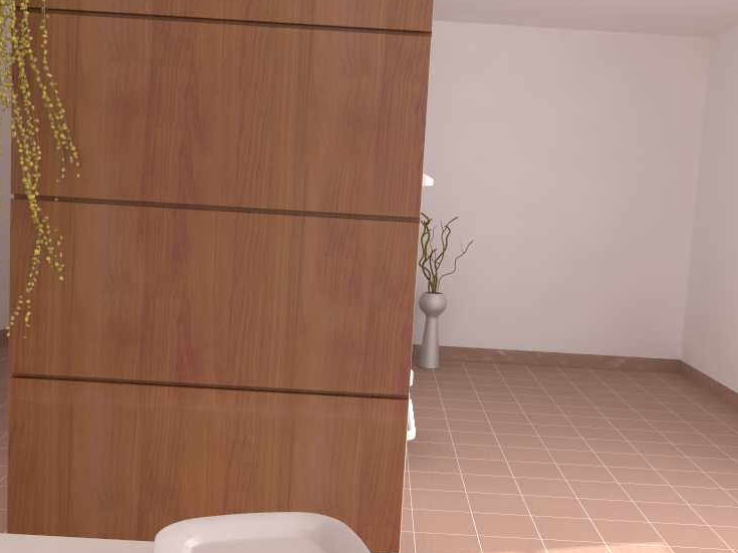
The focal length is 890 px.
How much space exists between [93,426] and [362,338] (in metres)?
0.64

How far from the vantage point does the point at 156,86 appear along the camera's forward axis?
1940 mm

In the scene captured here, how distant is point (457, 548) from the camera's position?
3166mm

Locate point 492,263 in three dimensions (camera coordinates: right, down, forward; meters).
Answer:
(0.93, -0.10, 6.69)

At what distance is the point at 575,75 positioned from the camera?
654cm

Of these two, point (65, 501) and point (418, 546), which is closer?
point (65, 501)

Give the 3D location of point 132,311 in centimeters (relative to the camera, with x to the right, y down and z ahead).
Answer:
(-53, 8, 199)

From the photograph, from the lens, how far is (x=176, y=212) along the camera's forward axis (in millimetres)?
1966

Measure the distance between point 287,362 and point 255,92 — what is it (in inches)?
23.5

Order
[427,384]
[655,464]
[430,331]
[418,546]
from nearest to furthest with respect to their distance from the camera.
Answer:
[418,546], [655,464], [427,384], [430,331]

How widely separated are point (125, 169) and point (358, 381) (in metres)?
0.70

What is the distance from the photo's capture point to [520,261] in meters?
6.68

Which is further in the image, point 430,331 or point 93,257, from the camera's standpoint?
point 430,331

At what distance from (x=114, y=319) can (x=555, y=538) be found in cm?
203

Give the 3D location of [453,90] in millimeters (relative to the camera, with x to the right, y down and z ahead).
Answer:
(622, -1367, 6568)

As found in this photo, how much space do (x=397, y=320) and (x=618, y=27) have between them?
504cm

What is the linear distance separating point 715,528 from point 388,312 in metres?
2.22

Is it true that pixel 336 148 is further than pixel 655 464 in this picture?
No

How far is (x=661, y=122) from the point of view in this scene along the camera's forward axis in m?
6.56

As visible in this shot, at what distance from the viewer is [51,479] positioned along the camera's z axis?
80.0 inches

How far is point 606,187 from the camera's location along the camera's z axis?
6617 millimetres

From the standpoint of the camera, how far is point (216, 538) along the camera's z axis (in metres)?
1.01

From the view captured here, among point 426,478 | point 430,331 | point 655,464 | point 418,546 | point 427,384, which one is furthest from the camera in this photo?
point 430,331
